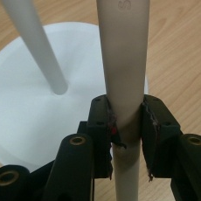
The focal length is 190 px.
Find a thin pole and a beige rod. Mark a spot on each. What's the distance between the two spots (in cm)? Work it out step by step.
Thin pole: at (37, 44), depth ≈ 15.5 cm
Beige rod: at (125, 57), depth ≈ 7.8 cm
Gap in the image plane ≈ 7.1 cm
Depth gap = 15.5 - 7.8 = 7.7 cm
Distance = √(gap in the image plane² + depth gap²) = √(7.1² + 7.7²) = 10.5 cm
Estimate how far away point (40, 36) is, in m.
0.15
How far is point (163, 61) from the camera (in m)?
0.25
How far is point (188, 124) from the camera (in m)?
0.22
